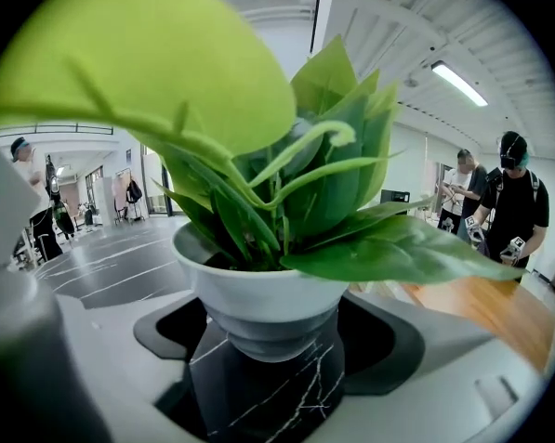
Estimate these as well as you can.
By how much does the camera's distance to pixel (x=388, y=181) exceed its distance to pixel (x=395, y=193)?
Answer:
0.45 m
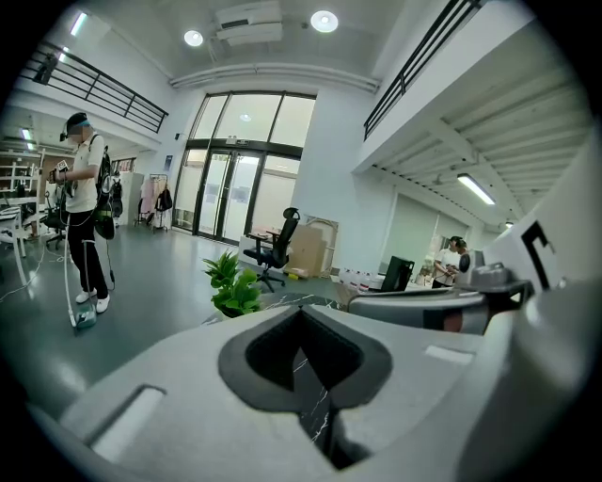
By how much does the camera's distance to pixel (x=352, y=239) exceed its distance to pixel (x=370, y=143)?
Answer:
1.16 m
